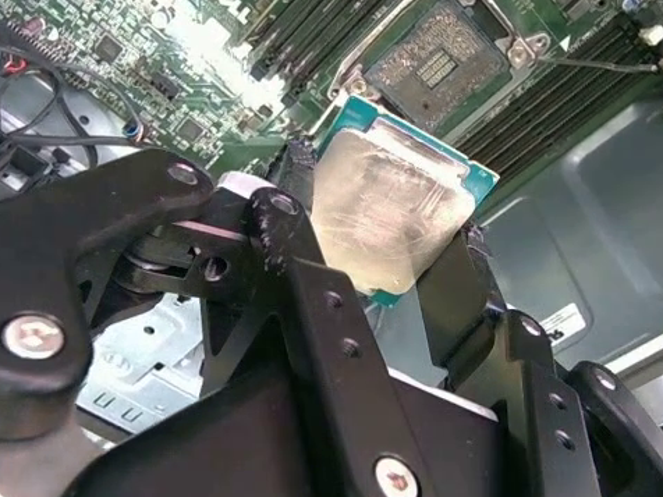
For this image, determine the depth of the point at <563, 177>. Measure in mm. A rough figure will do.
~309 millimeters
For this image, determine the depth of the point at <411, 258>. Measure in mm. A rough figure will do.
~152 millimeters
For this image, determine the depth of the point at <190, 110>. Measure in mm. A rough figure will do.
~309 millimeters
